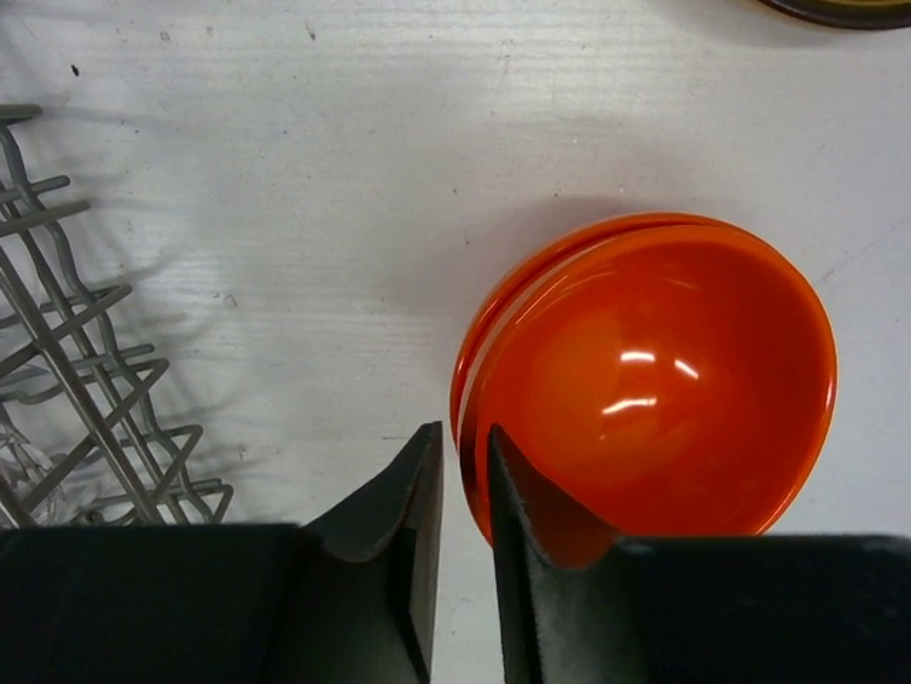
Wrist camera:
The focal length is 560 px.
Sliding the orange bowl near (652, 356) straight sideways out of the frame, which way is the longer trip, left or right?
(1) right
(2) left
2
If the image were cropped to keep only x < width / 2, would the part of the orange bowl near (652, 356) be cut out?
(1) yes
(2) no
1
